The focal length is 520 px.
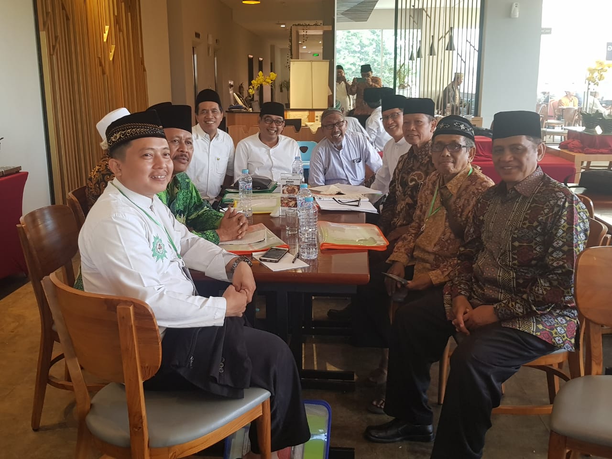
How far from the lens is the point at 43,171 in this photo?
4.74m

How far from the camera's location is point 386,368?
2480 millimetres

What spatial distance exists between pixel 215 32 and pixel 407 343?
10278 millimetres

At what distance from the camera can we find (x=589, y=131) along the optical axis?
17.7 feet

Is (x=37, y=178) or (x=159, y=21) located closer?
(x=37, y=178)

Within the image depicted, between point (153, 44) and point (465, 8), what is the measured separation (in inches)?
189

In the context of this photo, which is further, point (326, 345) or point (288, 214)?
point (326, 345)

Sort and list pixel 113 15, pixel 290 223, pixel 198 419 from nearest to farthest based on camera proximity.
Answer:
pixel 198 419, pixel 290 223, pixel 113 15

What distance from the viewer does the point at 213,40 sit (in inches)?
423

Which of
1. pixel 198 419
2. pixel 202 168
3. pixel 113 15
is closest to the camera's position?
pixel 198 419

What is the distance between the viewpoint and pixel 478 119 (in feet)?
24.3

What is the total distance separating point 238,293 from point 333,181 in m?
2.41

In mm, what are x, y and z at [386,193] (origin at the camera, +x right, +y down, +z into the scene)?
(544, -245, 3559)

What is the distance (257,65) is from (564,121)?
382 inches

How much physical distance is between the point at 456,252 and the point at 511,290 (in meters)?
0.41

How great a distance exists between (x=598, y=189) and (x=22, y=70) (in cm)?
437

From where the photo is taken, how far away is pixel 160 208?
184 cm

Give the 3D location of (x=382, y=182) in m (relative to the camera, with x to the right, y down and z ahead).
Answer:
(0.52, -0.32, 3.58)

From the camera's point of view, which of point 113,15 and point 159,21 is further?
point 159,21

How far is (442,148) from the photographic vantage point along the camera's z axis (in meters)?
2.20

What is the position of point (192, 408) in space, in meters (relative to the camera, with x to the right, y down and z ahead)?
(-0.30, 0.48, 1.40)

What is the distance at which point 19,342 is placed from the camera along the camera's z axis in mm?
2922

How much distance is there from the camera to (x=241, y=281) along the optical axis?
1.71m
